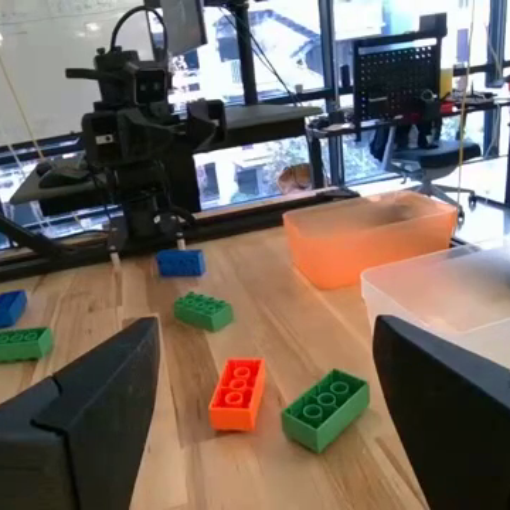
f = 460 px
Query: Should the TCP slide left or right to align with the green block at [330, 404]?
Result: right
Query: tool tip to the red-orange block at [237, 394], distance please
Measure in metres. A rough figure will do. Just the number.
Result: 0.26
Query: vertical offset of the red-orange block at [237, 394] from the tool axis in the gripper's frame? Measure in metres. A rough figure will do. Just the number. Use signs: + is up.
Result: -0.17
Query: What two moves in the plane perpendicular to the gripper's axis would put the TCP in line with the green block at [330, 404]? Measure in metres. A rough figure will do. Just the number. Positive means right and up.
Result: 0.06, -0.16
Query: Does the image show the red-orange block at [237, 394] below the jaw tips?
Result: yes
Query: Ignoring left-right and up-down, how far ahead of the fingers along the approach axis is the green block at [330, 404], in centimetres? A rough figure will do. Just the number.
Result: 17
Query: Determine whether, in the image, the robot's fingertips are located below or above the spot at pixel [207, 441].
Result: above
